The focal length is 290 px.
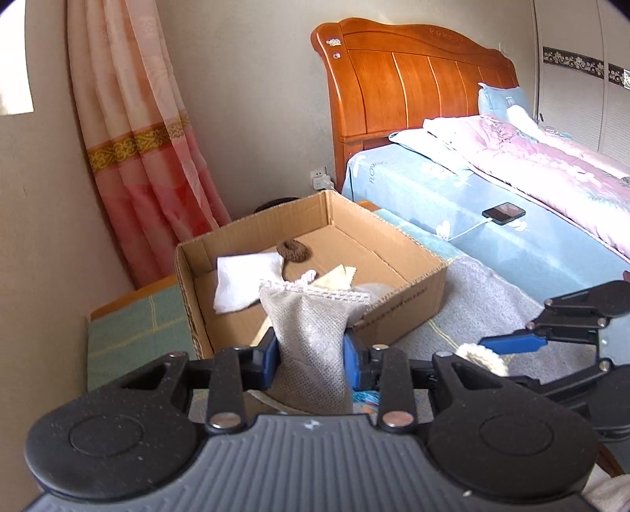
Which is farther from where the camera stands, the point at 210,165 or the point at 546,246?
the point at 210,165

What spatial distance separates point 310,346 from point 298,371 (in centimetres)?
1.3

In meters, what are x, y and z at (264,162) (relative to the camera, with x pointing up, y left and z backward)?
(0.443, 0.205, -1.209)

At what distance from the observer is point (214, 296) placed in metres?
0.369

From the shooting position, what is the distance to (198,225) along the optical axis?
31.57 inches

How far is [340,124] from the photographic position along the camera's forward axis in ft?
3.620

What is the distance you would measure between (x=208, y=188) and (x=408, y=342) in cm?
81.9

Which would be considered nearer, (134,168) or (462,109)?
(134,168)

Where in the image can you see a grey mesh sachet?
(310,338)

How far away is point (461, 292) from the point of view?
0.338 metres

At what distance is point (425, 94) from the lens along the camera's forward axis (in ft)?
3.907

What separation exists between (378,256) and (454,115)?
55.13 inches

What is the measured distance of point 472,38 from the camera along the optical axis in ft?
4.183

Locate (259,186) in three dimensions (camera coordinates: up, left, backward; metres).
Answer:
(0.346, 0.229, -1.255)

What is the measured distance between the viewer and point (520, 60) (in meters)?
1.580

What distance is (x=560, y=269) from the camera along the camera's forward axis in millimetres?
497

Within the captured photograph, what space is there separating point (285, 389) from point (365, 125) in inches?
47.94
